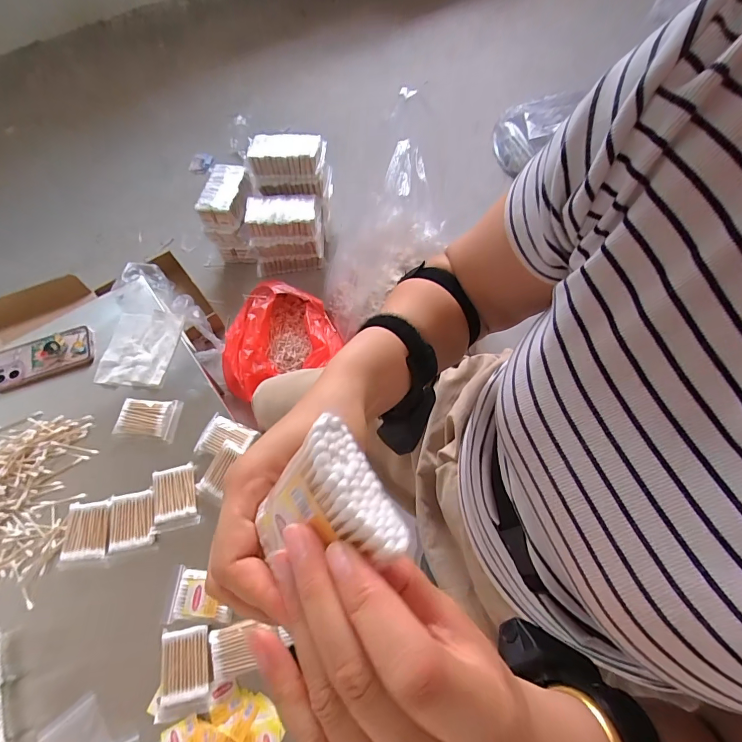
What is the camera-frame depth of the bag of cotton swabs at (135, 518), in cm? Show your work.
Edges: (131, 493), (131, 550)
Real span across the line of sight ≈ 8.1 cm
Span in pixels = 550 − 493 = 57 px
Focal length ≈ 400 px
Distance = focal length × real span ÷ span in pixels = 400 × 8.1 ÷ 57 = 56.8 cm
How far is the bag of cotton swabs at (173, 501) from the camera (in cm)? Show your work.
Edges: (175, 467), (175, 528)
Real span across the line of sight ≈ 8.9 cm
Span in pixels = 528 − 467 = 61 px
Distance = focal length × real span ÷ span in pixels = 400 × 8.9 ÷ 61 = 58.4 cm
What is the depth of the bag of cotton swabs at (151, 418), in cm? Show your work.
Edges: (119, 414), (178, 423)
Real span across the line of sight ≈ 9.5 cm
Span in pixels = √((178 − 119)² + (423 − 414)²) = 60 px
Distance = focal length × real span ÷ span in pixels = 400 × 9.5 ÷ 60 = 63.3 cm
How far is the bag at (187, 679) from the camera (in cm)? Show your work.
Edges: (186, 628), (183, 717)
Real span across the line of sight ≈ 10.8 cm
Span in pixels = √((186 − 183)² + (717 − 628)²) = 89 px
Distance = focal length × real span ÷ span in pixels = 400 × 10.8 ÷ 89 = 48.5 cm
